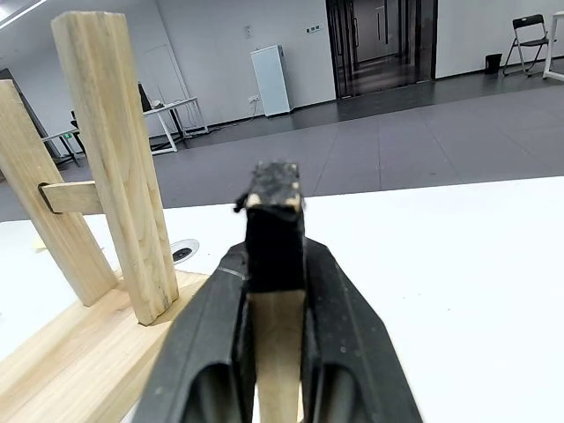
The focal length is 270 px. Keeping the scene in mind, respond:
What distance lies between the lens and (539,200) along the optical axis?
0.288 m

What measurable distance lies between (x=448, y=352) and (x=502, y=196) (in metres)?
0.228

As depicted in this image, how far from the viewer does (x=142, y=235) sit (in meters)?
0.199

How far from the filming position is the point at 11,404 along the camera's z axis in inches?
7.62

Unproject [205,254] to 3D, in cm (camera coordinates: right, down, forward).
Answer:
(-10.1, 3.7, 35.9)

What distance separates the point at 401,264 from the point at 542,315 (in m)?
0.102

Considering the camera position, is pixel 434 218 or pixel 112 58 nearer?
pixel 112 58

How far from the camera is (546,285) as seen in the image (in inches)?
8.00

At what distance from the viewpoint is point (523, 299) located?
7.83 inches

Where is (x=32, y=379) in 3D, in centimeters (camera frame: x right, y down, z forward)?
(-20.0, 12.2, 21.1)

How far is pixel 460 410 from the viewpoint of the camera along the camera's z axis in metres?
0.151

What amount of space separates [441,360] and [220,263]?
0.176 metres

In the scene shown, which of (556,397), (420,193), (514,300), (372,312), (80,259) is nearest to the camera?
(372,312)

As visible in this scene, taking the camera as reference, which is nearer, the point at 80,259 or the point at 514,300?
the point at 514,300

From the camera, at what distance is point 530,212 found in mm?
275

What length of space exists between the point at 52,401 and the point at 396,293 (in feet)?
0.898

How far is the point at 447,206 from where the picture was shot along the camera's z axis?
0.317 metres

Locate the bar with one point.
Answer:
(274, 230)
